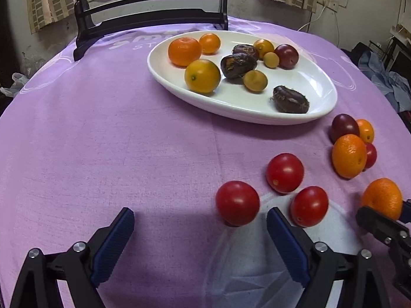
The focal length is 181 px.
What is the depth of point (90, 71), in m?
0.234
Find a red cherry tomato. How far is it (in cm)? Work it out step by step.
Position in the image: (237, 202)
Opposite edges: (215, 203), (260, 203)
Span in pixels = 260 − 215 = 45 px
Actual span ≈ 2.9 cm
Depth = focal length × actual span / span in pixels = 181 × 2.9 / 45 = 11.7 cm
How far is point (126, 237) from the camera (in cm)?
9.9
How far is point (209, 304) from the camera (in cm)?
8.8
